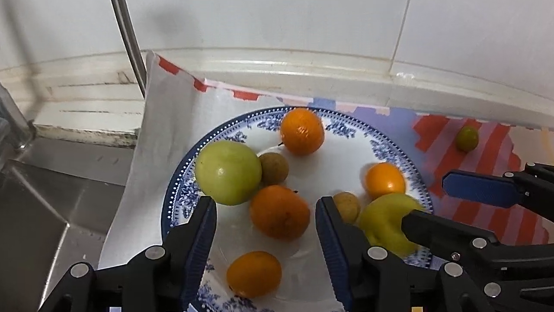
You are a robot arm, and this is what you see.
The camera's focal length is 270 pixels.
A grasp on the tangerine at (301, 125) requires a jaw opening of about 3.9cm.
Of the tangerine at (301, 125) and the pale green fruit at (226, 166), the one farther from the camera is the tangerine.
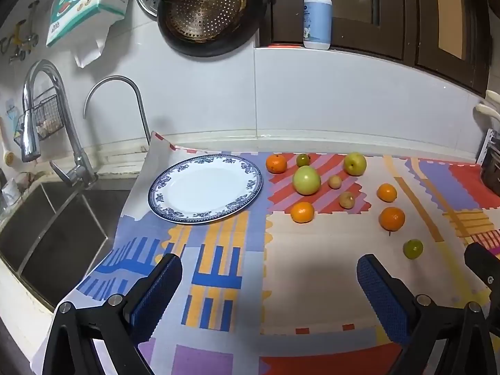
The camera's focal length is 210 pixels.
A grasp on the smooth yellow-orange orange at (301, 212) requires a jaw opening of about 3.5cm.
Of the blue-and-white plate and the smooth yellow-orange orange at (301, 212), the one farther from the camera is the blue-and-white plate.
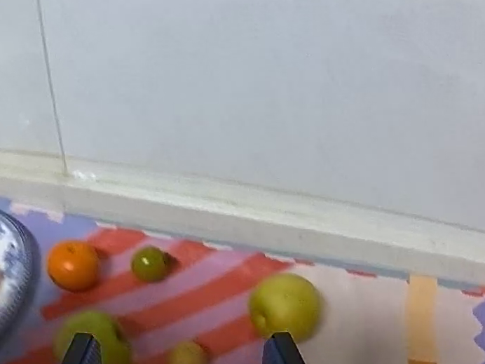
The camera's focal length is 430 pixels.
A grasp on the large glossy orange at (71, 262) requires a jaw opening of about 4.2cm.
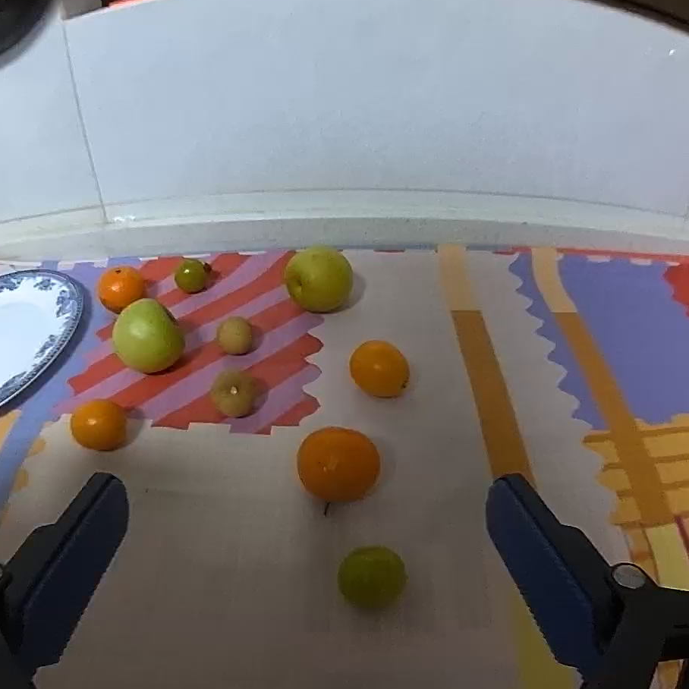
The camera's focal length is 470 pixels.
A grasp on the green apple at (319, 279) requires a jaw opening of about 5.0cm.
